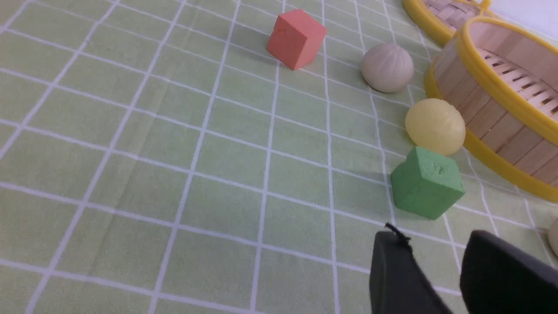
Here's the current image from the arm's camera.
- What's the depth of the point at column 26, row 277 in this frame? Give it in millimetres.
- 173 mm
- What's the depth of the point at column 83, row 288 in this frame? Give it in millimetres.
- 179 mm
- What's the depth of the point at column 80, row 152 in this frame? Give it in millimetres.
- 224 mm
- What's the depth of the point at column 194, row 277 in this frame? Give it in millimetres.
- 200 mm
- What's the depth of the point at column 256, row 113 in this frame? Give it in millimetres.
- 301 mm
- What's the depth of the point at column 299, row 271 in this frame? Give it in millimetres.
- 225 mm
